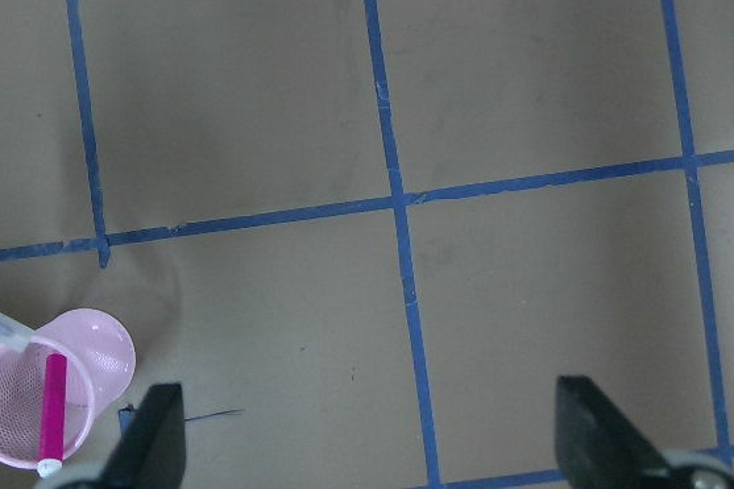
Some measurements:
> How far is it, along the gripper's heading, from the fingertips to the pink pen?
[1] 16.0 inches
[2] 10.7 inches
[3] 7.2 inches
[4] 4.9 inches
2
> Determine the left-right offset of the pink pen from the fingertips.
[1] 8.1 inches to the right
[2] 8.1 inches to the left
2
